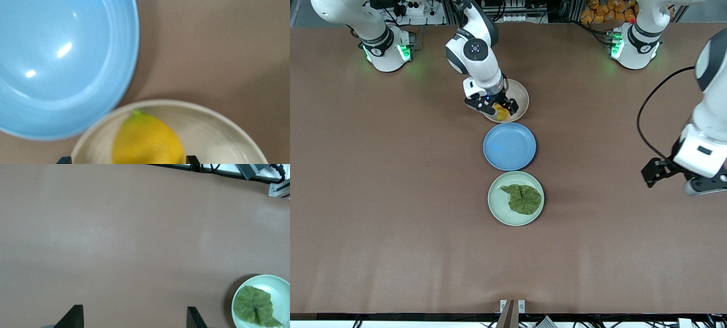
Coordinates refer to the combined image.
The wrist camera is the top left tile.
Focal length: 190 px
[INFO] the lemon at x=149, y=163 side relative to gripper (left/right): Right.
